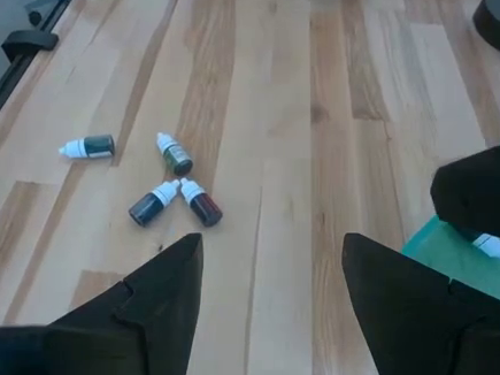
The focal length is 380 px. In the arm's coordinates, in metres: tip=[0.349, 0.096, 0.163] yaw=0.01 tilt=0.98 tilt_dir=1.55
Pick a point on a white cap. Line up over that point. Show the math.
White cap: at (166, 191)
Going straight down, the gripper lands at: (243, 361)
Error right in the picture ~ -0.065 m
Error up in the picture ~ 0.128 m
Picture right, in the arm's axes = (cos(yaw), sin(yaw)) = (cos(0.01), sin(0.01)) = (1.000, 0.010)
Picture up, in the arm's axes = (-sin(yaw), cos(yaw)) = (-0.010, 1.000)
Move = error right * picture right + error up * picture up = -0.065 * (1.000, 0.010) + 0.128 * (-0.010, 1.000) = (-0.066, 0.127) m
Target = tip + move = (0.349, 0.096) + (-0.066, 0.127) = (0.283, 0.223) m
Length of the move = sqrt((-0.066)**2 + 0.127**2) = 0.143 m
Lined up before moving (within 0.02 m)? 0.143 >= 0.02, so no
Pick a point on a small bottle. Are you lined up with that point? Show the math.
Small bottle: at (199, 201)
Going straight down, the gripper lands at: (243, 361)
Error right in the picture ~ -0.037 m
Error up in the picture ~ 0.117 m
Picture right, in the arm's axes = (cos(yaw), sin(yaw)) = (cos(0.01), sin(0.01)) = (1.000, 0.010)
Picture up, in the arm's axes = (-sin(yaw), cos(yaw)) = (-0.010, 1.000)
Move = error right * picture right + error up * picture up = -0.037 * (1.000, 0.010) + 0.117 * (-0.010, 1.000) = (-0.038, 0.117) m
Target = tip + move = (0.349, 0.096) + (-0.038, 0.117) = (0.311, 0.213) m
Length of the move = sqrt((-0.038)**2 + 0.117**2) = 0.123 m
Lined up (within 0.02 m)? 0.123 >= 0.02, so no
